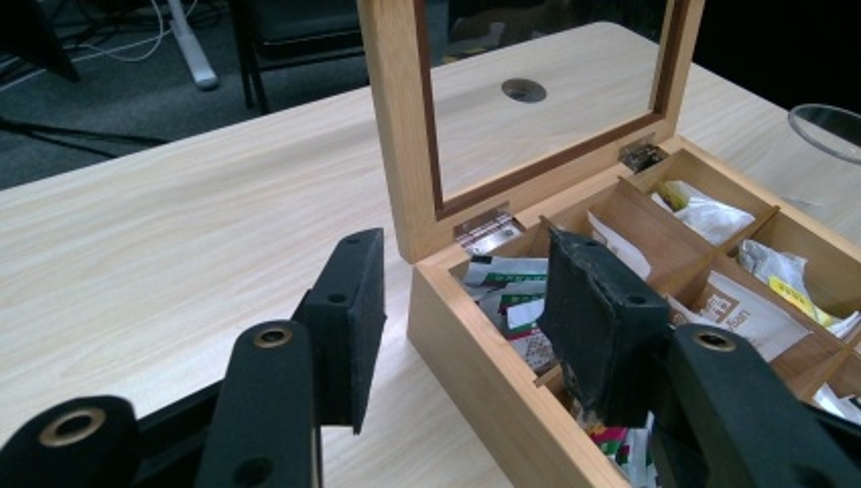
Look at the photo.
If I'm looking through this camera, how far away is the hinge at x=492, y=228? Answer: 23.9 cm.
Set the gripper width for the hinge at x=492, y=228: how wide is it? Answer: 1.8 cm.
